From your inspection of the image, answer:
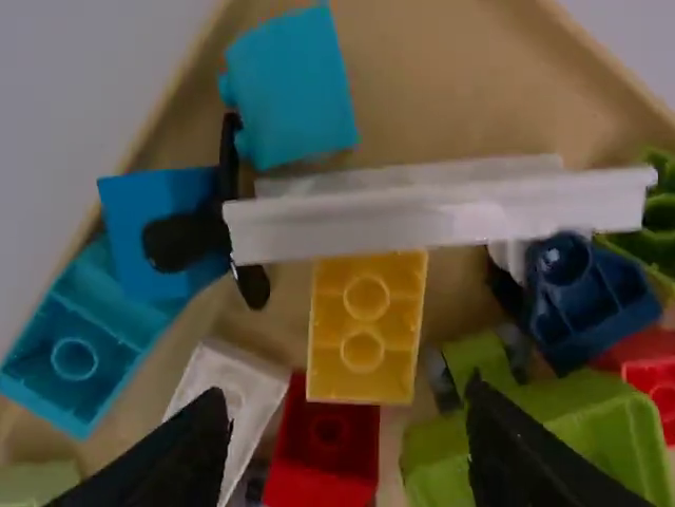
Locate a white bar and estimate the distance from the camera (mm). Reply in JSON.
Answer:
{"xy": [438, 213], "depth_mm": 98}

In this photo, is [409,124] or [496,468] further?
[409,124]

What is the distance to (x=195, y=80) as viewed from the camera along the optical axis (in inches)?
4.76

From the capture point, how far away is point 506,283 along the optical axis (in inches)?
5.11

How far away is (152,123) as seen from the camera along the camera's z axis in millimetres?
118

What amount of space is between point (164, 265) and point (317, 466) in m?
0.079

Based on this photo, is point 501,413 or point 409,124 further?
point 409,124

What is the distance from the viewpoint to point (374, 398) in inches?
4.86

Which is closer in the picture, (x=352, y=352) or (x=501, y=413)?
(x=501, y=413)

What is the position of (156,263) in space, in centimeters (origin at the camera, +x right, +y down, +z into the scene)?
(-4.1, 0.1, 8.8)

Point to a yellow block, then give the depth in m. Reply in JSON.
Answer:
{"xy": [364, 343], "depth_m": 0.123}

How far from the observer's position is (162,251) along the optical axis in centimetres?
8.8

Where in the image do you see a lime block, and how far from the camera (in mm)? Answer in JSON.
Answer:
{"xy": [593, 435], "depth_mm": 107}

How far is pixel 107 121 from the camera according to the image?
0.132 m

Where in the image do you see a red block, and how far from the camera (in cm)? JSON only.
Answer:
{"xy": [324, 444], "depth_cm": 13.2}

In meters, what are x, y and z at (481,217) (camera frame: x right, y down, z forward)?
(0.032, -0.010, 0.098)

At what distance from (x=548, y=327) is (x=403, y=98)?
80 millimetres

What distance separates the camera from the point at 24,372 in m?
0.120

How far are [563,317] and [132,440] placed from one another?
15.3cm

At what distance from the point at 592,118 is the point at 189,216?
0.409ft

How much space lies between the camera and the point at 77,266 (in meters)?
0.117
